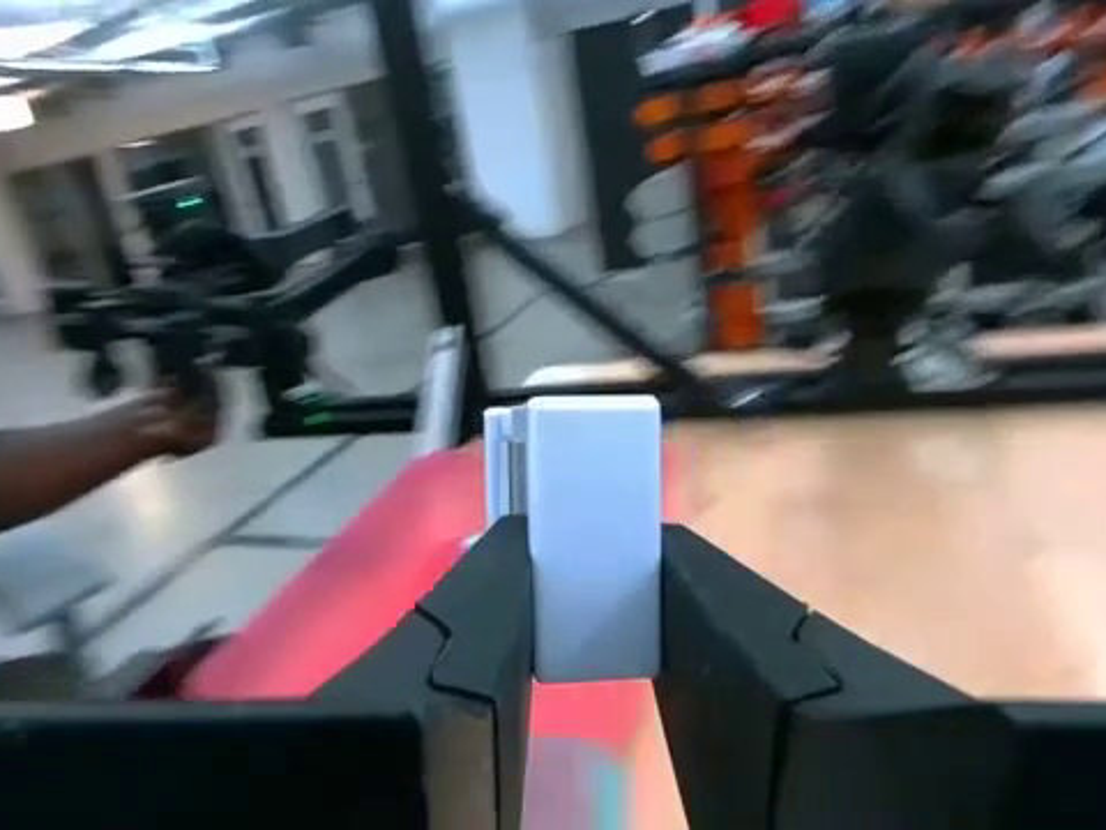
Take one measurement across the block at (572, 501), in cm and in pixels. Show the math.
Real size ≈ 3.4 cm
Opposite edges: (572, 397), (572, 681)
Size in the image = 681 - 397 = 284 px
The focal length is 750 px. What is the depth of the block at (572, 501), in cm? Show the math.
Distance from the camera = focal length * real size / size in the image = 750 * 3.4 / 284 = 9.0 cm
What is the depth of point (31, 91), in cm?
432.5
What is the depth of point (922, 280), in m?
0.57
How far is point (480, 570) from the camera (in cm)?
8.5
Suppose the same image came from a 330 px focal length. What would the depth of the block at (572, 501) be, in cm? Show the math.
Distance from the camera = focal length * real size / size in the image = 330 * 3.4 / 284 = 4.0 cm
